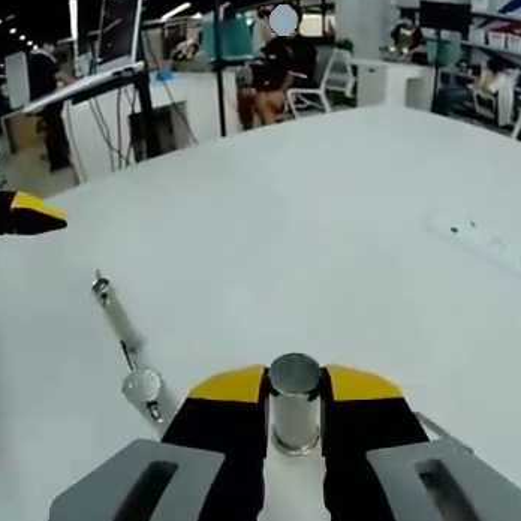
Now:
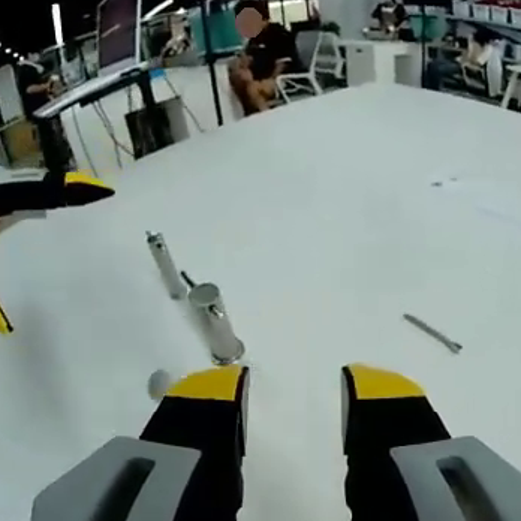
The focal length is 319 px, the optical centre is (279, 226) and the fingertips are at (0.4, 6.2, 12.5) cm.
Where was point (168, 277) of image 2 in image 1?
[117, 324]
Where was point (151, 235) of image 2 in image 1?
[99, 280]
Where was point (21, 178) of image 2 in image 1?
out of view
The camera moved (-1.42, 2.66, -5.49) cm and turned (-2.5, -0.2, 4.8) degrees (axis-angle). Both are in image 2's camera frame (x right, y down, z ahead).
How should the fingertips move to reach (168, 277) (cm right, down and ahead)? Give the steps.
In image 1: (117, 324)
Lens distortion: too large to triangulate
Estimated depth ≈ 25.1 cm
Right of the camera ≈ -9.2 cm
Down from the camera ≈ 4.2 cm
From the fingertips = (right, down, depth) - fingertips = (-9.2, 4.2, 25.1) - (0.4, 6.2, 12.5) = (-9.6, -2.0, 12.6) cm
Between the fingers? no
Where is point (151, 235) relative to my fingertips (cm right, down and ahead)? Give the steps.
In image 1: (99, 280)
Lens distortion: too large to triangulate
Estimated depth ≈ 23.3 cm
Right of the camera ≈ -9.9 cm
Down from the camera ≈ 0.7 cm
From the fingertips = (right, down, depth) - fingertips = (-9.9, 0.7, 23.3) - (0.4, 6.2, 12.5) = (-10.3, -5.5, 10.8) cm
Between the fingers? no
